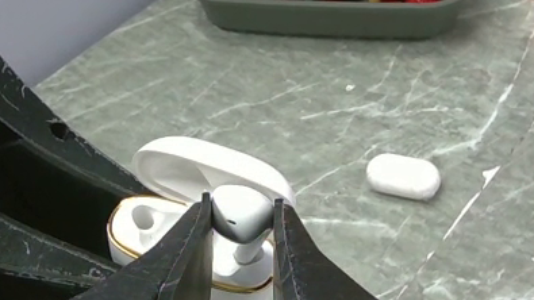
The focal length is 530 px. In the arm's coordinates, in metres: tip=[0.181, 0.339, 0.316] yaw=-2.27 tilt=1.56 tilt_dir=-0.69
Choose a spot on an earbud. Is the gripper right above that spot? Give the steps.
Earbud: pixel (241, 212)
Going straight down, the gripper lands at: (242, 216)
Gap right in the picture ≈ 0.003 m
Gap up in the picture ≈ -0.005 m
Picture right, in the arm's axes = (cos(yaw), sin(yaw)) = (cos(-2.27), sin(-2.27)) = (-0.644, -0.765)
Picture up, in the arm's axes = (-sin(yaw), cos(yaw)) = (0.765, -0.644)
Move = gap right × picture right + gap up × picture up = 0.003 × (-0.644, -0.765) + (-0.005) × (0.765, -0.644) = (-0.006, 0.001) m
Target = tip + move = (0.181, 0.339) + (-0.006, 0.001) = (0.175, 0.340) m
Length of the move = √((-0.006)² + 0.001²) = 0.006 m
Lined up (within 0.02 m)? 0.006 < 0.02, so yes
